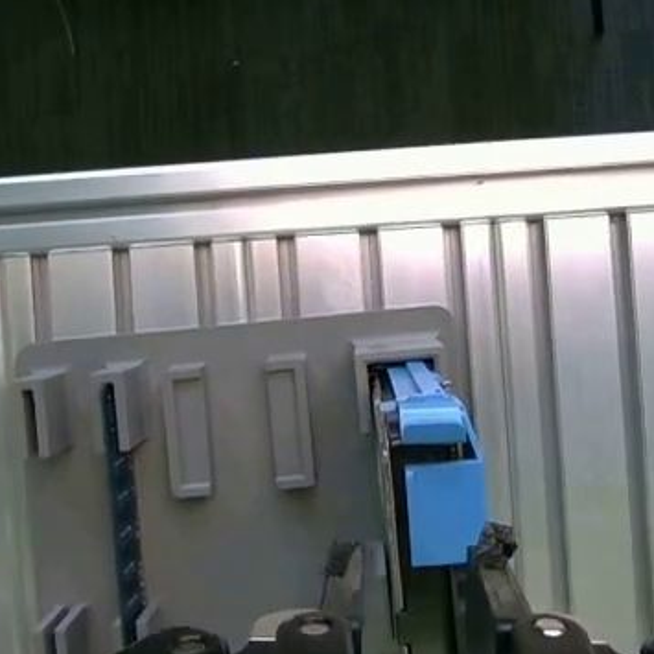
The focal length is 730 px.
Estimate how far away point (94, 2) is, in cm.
112.5
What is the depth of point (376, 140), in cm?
111.6
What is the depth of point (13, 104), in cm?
111.9
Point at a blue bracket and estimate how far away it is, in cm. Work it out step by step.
Location: (443, 479)
Edges: (404, 467), (481, 456)
Apparent size = √((481 - 404)² + (467 - 456)²) = 78 px
True size ≈ 2.1 cm
Distance = focal length × true size / apparent size = 730 × 2.1 / 78 = 19.7 cm
